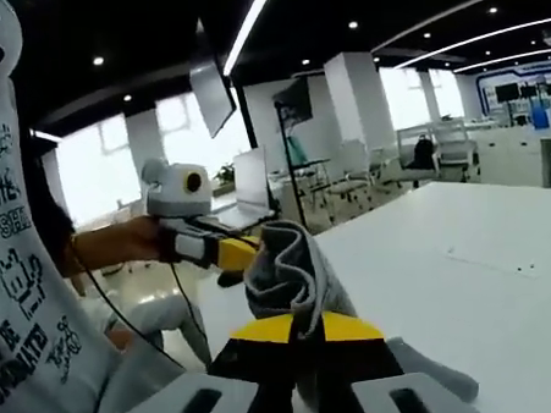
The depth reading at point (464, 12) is 8.3 feet.
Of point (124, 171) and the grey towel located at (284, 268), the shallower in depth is the grey towel located at (284, 268).
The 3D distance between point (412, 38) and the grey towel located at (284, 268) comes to 18.7 feet.
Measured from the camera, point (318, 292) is 0.4 feet away.
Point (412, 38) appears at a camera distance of 12.6 feet.
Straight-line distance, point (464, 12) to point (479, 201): 14.4 feet.
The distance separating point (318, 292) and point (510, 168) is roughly 9.5 feet.
